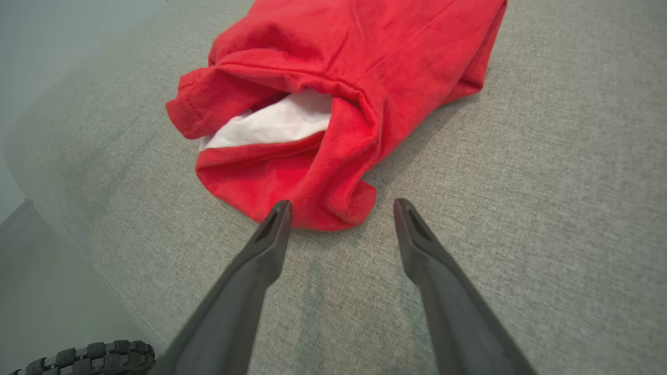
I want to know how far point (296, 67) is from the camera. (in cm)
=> 11.1 cm
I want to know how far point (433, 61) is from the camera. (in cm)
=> 12.5 cm
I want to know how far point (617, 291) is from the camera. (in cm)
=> 9.8 cm
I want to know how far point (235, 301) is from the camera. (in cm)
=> 6.6 cm
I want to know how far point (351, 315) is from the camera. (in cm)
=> 11.6 cm
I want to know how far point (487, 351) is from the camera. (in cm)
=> 5.4 cm
